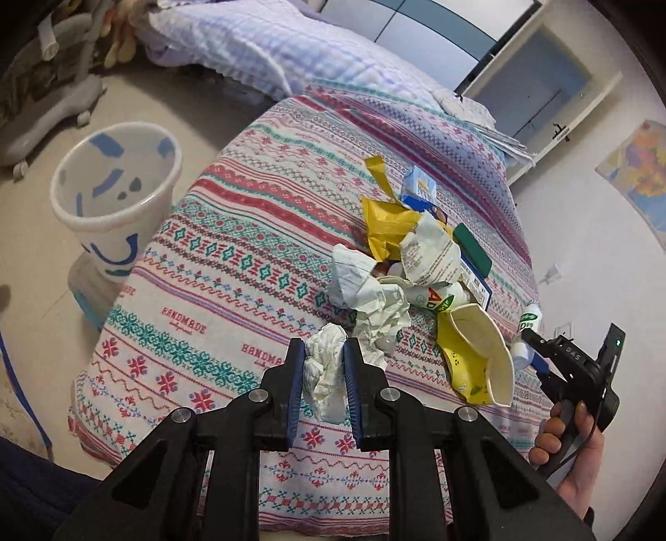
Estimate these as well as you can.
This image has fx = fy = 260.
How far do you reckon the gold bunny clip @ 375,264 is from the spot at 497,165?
I can't answer that: there isn't a gold bunny clip in the photo.
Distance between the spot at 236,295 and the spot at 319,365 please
approx. 9.5 cm
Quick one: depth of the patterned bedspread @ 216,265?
approx. 18.9 cm
